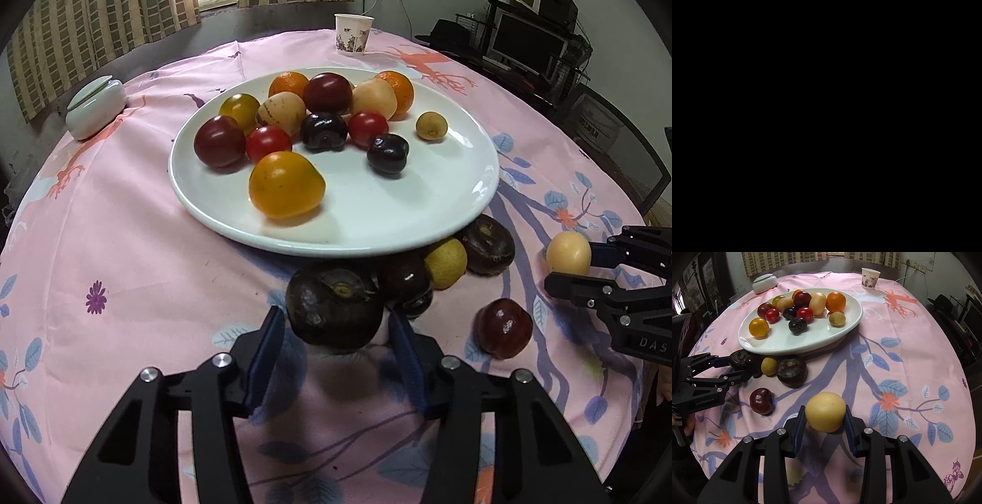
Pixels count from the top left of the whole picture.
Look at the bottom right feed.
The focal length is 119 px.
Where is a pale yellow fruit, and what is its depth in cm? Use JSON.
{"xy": [824, 410], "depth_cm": 9.6}
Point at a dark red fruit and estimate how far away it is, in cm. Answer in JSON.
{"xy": [760, 400], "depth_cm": 12.0}
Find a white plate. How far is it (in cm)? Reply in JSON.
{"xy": [788, 349], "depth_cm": 13.4}
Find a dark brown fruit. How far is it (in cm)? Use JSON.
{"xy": [738, 361], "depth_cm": 14.9}
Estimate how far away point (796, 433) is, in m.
0.078
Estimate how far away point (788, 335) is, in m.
0.194
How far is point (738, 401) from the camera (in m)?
0.137
